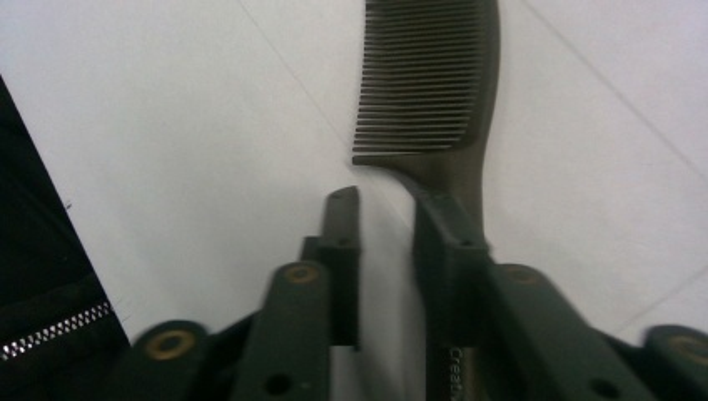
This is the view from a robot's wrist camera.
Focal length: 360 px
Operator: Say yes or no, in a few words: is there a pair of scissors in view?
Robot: No, no scissors in view.
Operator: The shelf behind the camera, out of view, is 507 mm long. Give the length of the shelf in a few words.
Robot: 507 mm
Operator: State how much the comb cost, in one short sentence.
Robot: I can't tell the comb's price from the photo.
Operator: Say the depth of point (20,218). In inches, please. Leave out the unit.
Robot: 5.9
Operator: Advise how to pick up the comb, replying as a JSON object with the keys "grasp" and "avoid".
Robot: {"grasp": "hold it by the handle with gentle, even pressure", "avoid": "squeezing or bending the thin teeth"}
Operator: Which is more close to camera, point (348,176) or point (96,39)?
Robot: point (348,176)
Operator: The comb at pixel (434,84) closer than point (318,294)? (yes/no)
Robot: no
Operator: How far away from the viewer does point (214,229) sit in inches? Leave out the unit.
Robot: 5.5
